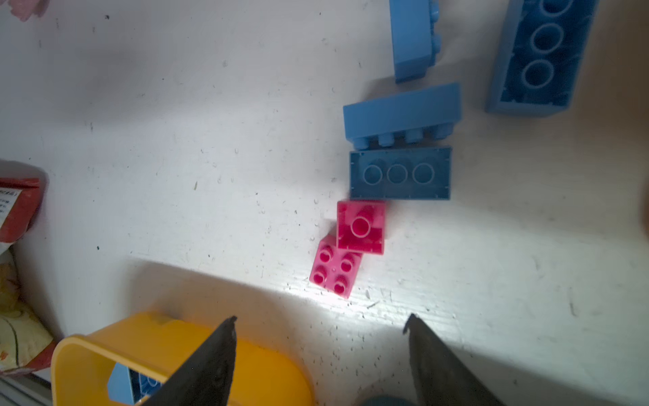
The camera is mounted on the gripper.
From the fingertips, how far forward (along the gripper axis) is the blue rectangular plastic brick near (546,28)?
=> 7.7 cm
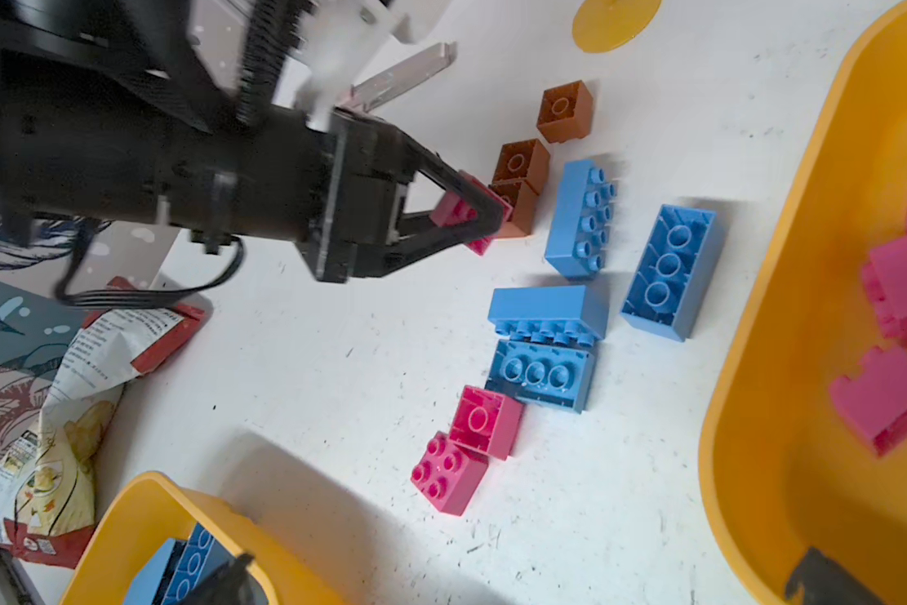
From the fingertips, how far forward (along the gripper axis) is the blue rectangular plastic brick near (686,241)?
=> 21.4 cm
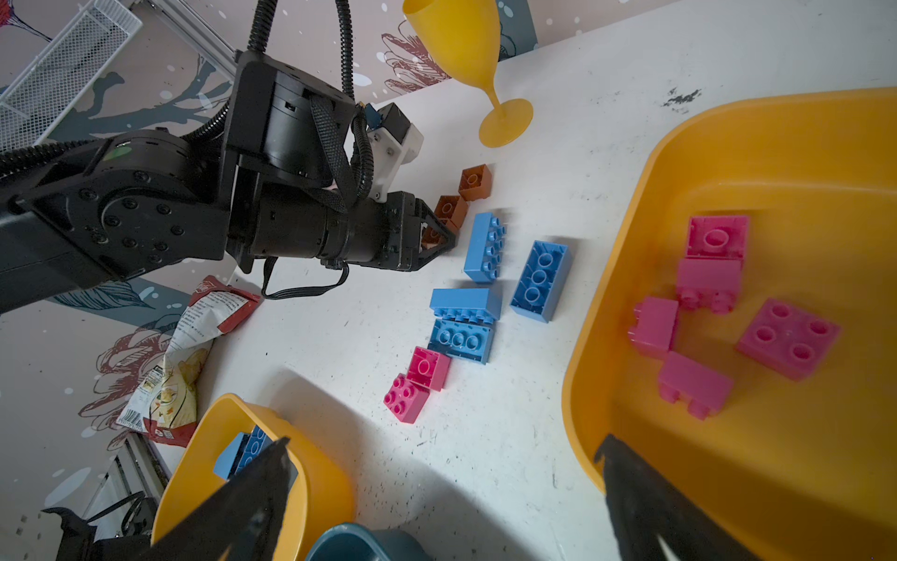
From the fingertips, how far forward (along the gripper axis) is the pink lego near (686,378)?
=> 7.7 cm
